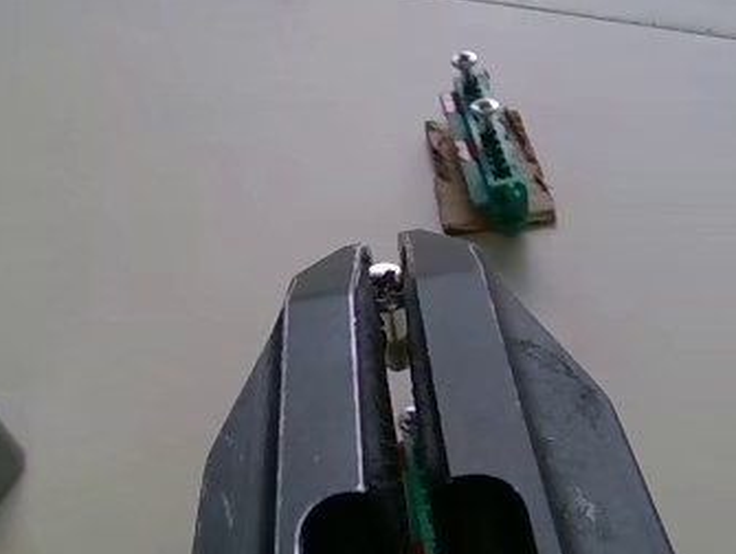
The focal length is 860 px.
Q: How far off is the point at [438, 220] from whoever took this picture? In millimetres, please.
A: about 209 millimetres
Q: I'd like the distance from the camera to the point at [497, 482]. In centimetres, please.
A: about 6.5 centimetres
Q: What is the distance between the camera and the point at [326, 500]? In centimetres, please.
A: about 6.5 centimetres
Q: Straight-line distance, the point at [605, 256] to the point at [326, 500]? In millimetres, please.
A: about 148 millimetres
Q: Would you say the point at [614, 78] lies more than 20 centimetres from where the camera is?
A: yep
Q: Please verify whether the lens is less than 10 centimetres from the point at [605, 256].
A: nope
